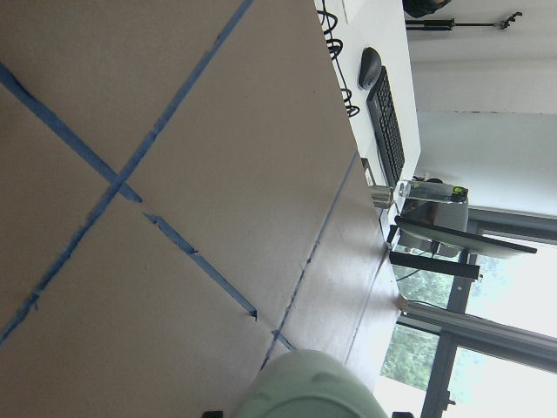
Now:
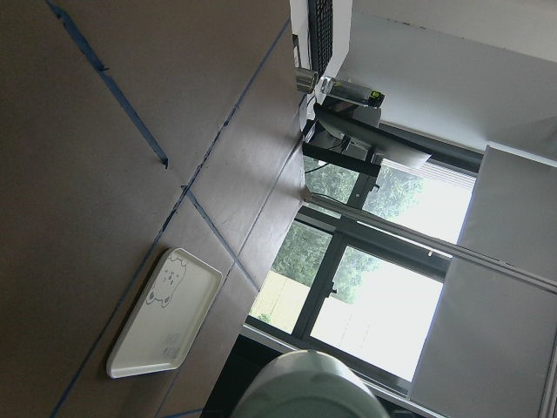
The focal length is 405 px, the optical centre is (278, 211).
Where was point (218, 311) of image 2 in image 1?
out of view
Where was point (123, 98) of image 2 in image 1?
[212, 270]
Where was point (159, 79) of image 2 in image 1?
[243, 243]
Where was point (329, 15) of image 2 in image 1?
[395, 130]
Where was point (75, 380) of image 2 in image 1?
out of view
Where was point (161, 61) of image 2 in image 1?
[243, 227]
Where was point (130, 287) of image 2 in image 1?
out of view
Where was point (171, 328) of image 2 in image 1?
out of view
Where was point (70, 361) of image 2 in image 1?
out of view
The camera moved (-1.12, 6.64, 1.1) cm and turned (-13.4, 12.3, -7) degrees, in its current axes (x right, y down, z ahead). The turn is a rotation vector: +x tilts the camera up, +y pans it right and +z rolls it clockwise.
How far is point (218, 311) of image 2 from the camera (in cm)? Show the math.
In image 1: out of view, so can't triangulate
Depth ≈ 102.5 cm
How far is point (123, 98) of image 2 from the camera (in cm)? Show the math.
In image 1: (212, 270)
Lens distortion: small
Corrected for the turn = (212, 270) rotated by (13.4, -12.3, 7) degrees = (117, 161)
Parallax in y = 161 - 98 = 63 px
Pixels from centre = 161 - 211 = -50 px
Depth = (focal length · move down - pixels from centre · move ahead) / parallax = (405 · 6.64 - (-50) · 1.1) / 63 = (2689.2 - (-55)) / 63 = 2744.2 / 63 = 43.6 cm
